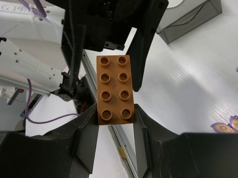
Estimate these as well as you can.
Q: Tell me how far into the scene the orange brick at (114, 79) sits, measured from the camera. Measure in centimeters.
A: 13.0 centimeters
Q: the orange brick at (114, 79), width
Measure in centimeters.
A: 3.1 centimeters
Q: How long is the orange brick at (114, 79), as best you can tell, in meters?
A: 0.062 meters
